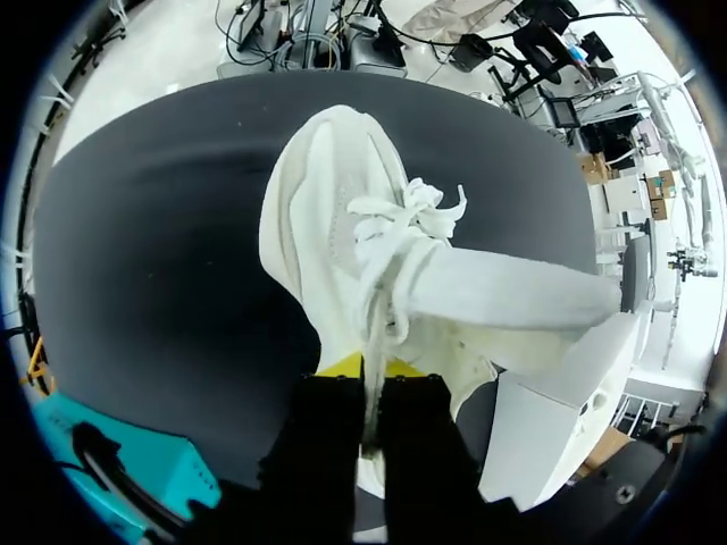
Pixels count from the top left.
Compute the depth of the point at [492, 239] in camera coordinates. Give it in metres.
0.267 metres
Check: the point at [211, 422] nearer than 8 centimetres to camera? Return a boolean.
False
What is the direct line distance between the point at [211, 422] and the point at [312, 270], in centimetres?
21.7 centimetres
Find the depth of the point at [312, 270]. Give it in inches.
5.4 inches
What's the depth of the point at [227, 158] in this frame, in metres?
0.182 metres
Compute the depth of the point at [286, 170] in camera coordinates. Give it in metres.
0.136 metres
